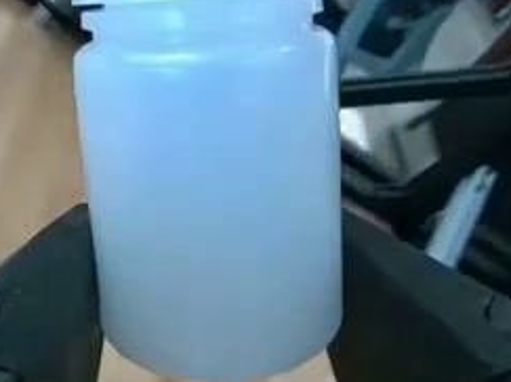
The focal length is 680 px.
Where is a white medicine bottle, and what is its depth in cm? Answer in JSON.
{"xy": [209, 137], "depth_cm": 8.3}
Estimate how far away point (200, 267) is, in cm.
8.6
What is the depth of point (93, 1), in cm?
8.8
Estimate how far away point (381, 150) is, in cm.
76.0
